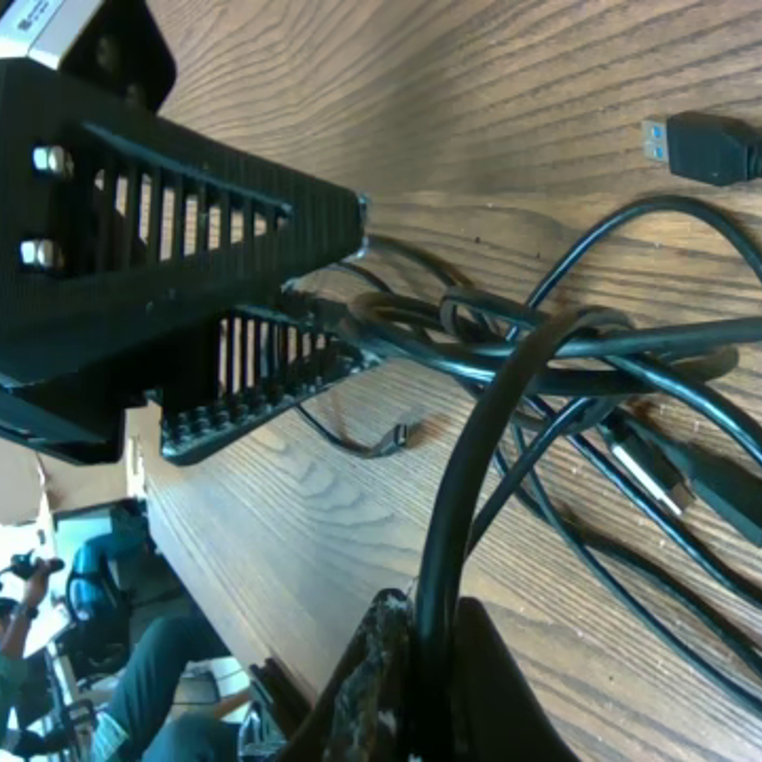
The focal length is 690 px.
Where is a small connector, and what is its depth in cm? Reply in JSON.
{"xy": [716, 151], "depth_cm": 17.5}
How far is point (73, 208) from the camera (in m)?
0.140
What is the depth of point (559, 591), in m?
0.266
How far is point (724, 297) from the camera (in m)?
0.193
